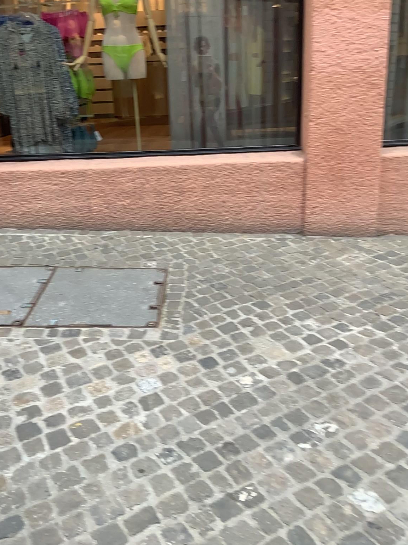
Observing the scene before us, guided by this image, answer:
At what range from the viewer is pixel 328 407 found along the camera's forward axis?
2306mm

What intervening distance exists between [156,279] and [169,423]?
4.19ft

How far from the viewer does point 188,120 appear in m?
4.31

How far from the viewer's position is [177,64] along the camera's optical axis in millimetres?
4154

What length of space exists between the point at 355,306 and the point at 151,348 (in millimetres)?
1155

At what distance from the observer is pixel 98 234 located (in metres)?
4.03

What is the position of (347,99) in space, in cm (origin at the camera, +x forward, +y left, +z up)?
(377, -96, 116)

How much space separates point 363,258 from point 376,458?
1.84 meters

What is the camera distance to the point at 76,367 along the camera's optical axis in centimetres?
255

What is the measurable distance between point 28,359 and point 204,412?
2.90 feet

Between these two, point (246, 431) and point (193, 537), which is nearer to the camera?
point (193, 537)

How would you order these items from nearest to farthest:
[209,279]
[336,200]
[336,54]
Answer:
[209,279] → [336,54] → [336,200]

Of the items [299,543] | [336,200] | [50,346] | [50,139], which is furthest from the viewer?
[50,139]

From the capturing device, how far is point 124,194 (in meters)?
4.06

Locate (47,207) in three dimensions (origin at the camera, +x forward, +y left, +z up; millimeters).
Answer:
(4088, 1144, 471)

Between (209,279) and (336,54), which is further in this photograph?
(336,54)

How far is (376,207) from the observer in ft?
13.4

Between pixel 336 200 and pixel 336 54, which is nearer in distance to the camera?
pixel 336 54

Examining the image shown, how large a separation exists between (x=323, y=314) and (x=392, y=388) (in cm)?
67

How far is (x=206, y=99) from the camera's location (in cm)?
426

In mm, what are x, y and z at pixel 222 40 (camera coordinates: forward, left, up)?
(4131, -140, 1723)

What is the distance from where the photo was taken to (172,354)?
266 centimetres

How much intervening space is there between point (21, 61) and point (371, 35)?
258 cm
